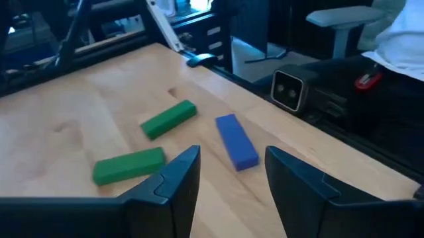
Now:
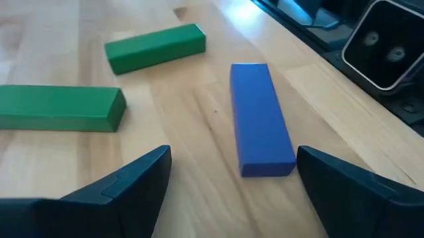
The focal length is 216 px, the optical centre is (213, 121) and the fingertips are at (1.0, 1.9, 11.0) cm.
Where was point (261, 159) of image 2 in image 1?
[243, 159]
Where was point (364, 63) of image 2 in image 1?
[283, 99]
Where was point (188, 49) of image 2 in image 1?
[187, 115]
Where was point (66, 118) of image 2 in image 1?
[141, 167]
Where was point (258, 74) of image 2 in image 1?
[230, 119]
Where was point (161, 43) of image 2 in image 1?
[173, 116]
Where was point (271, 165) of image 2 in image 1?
[248, 160]
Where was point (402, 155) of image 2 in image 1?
[310, 140]
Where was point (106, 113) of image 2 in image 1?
[160, 160]
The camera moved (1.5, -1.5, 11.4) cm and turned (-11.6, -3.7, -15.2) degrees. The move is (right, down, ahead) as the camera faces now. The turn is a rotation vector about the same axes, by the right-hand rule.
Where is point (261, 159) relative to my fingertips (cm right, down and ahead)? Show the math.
Match in image 1: (243, 159)
Lens distortion: small
Without the rotation = (243, 159) rotated by (11.6, 3.7, 15.2) degrees = (251, 124)
Parallax in y = 124 - 159 = -35 px
Pixels from centre = 124 - 121 = 3 px
Depth = (focal length * move down - pixels from centre * move ahead) / parallax = (216 * (-1.5) - 3 * 11.4) / (-35) = (-324 - 34.2) / (-35) = -358.2 / (-35) = 10.2 cm
Right of the camera = (x - centre x) * depth / focal length = (261 - 213) * 10.2 / 216 = 2.3 cm
Down from the camera = (y - centre y) * depth / focal length = (159 - 121) * 10.2 / 216 = 1.8 cm
Offset = (right, down, depth) - fingertips = (2.3, 1.8, 10.2) - (1.0, 1.9, 11.0) = (1.3, -0.1, -0.8) cm
Would the fingertips close on that exact spot? yes
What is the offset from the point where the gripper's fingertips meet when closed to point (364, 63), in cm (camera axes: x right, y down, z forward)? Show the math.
Match in image 1: (283, 99)
Lens distortion: small
Without the rotation = (283, 99) rotated by (11.6, 3.7, 15.2) degrees = (311, 75)
Parallax in x = 311 - 364 = -53 px
Pixels from centre = 311 - 213 = 98 px
Depth = (focal length * move right - pixels from centre * move ahead) / parallax = (216 * 1.5 - 98 * 11.4) / (-53) = (324 - 1117.2) / (-53) = -793.2 / (-53) = 15.0 cm
Right of the camera ~ 10.7 cm
Down from the camera ~ -4.1 cm
Offset = (right, down, depth) - fingertips = (10.7, -4.1, 15.0) - (1.0, 1.9, 11.0) = (9.7, -6.0, 4.0) cm
Would the fingertips close on that exact spot? no
